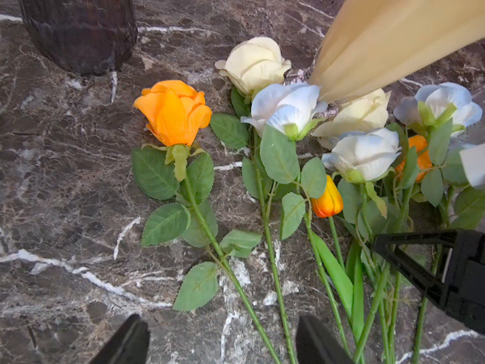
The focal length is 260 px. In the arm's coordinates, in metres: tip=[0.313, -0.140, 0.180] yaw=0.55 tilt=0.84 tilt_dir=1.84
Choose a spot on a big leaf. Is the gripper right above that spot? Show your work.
Big leaf: pixel (198, 290)
Where the gripper would land: (168, 295)
Gap right in the image ≈ 0.029 m
Gap up in the image ≈ 0.005 m
Image right, in the arm's axes = (cos(yaw), sin(yaw)) = (cos(0.55), sin(0.55)) = (0.853, 0.523)
Image up, in the arm's axes = (-sin(yaw), cos(yaw)) = (-0.523, 0.853)
Move = gap right × image right + gap up × image up = 0.029 × (0.853, 0.523) + 0.005 × (-0.523, 0.853) = (0.022, 0.019) m
Target = tip + move = (0.313, -0.140) + (0.022, 0.019) = (0.335, -0.121) m
Length of the move = √(0.022² + 0.019²) = 0.029 m
Lined up (within 0.02 m)? 0.029 ≥ 0.02, so no
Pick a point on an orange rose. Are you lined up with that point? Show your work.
Orange rose: pixel (174, 109)
Where the gripper would land: (168, 295)
Gap right in the image ≈ -0.011 m, ignoring height (the point only appears right of the landing spot because of the viewpoint)
Gap up in the image ≈ 0.153 m
Image right, in the arm's axes = (cos(yaw), sin(yaw)) = (cos(0.55), sin(0.55)) = (0.853, 0.523)
Image up, in the arm's axes = (-sin(yaw), cos(yaw)) = (-0.523, 0.853)
Move = gap right × image right + gap up × image up = -0.011 × (0.853, 0.523) + 0.153 × (-0.523, 0.853) = (-0.089, 0.125) m
Target = tip + move = (0.313, -0.140) + (-0.089, 0.125) = (0.224, -0.015) m
Length of the move = √((-0.089)² + 0.125²) = 0.153 m
Lined up (within 0.02 m)? 0.153 ≥ 0.02, so no
